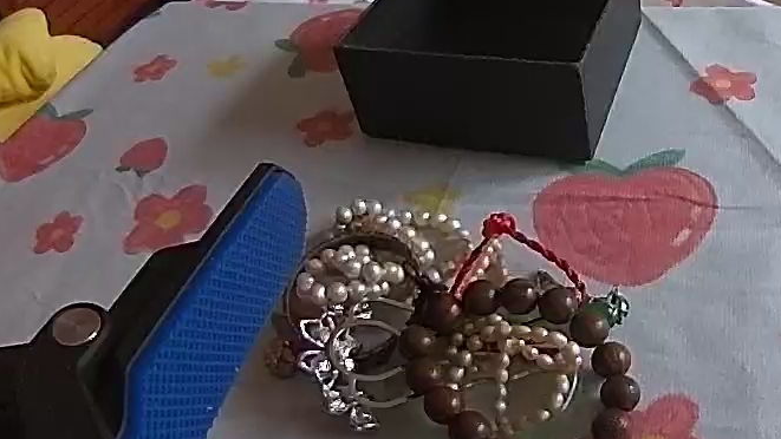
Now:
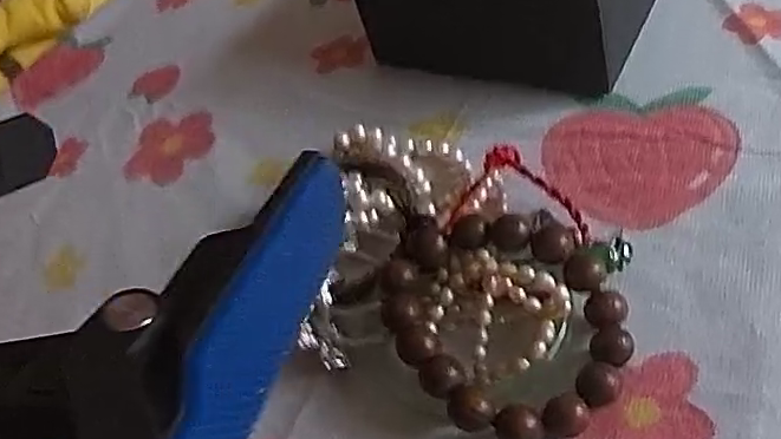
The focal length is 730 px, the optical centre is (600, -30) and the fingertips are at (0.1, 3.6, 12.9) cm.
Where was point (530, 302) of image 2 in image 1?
[542, 358]
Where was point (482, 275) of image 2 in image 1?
[497, 337]
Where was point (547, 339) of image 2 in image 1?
[563, 391]
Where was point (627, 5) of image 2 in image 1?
[603, 74]
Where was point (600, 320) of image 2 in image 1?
[607, 370]
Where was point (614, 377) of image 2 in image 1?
[626, 420]
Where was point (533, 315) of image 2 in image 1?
[546, 370]
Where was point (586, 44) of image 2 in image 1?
[569, 114]
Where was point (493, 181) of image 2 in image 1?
[492, 247]
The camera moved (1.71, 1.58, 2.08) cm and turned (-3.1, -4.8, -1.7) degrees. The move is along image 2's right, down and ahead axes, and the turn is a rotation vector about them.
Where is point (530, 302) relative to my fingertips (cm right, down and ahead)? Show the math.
In image 1: (542, 358)
Lens distortion: significant, but it mostly cancels in the depth
Without the rotation = (542, 358) rotated by (3.1, 4.8, 1.7) degrees = (593, 306)
Parallax in x = 593 - 530 = 63 px
Pixels from centre = 593 - 600 = -7 px
Depth = (focal length * move right - pixels from centre * move ahead) / parallax = (730 * 1.71 - (-7) * 2.08) / 63 = (1248.3 - (-14.56)) / 63 = 1262.86 / 63 = 20.0 cm
Right of the camera ≈ -2.1 cm
Down from the camera ≈ 9.8 cm
From the fingertips = (right, down, depth) - fingertips = (-2.1, 9.8, 20.0) - (0.1, 3.6, 12.9) = (-2.2, 6.2, 7.1) cm
Is that point where the fingertips would close? no
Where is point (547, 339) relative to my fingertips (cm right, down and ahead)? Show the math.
In image 1: (563, 391)
Lens distortion: significant, but it mostly cancels in the depth
Without the rotation = (563, 391) rotated by (3.1, 4.8, 1.7) degrees = (613, 339)
Parallax in x = 613 - 547 = 66 px
Pixels from centre = 613 - 600 = 13 px
Depth = (focal length * move right - pixels from centre * move ahead) / parallax = (730 * 1.71 - 13 * 2.08) / 66 = (1248.3 - 27.04) / 66 = 1221.26 / 66 = 18.5 cm
Right of the camera ≈ -1.5 cm
Down from the camera ≈ 10.3 cm
From the fingertips = (right, down, depth) - fingertips = (-1.5, 10.3, 18.5) - (0.1, 3.6, 12.9) = (-1.6, 6.7, 5.6) cm
Is that point where the fingertips would close? no
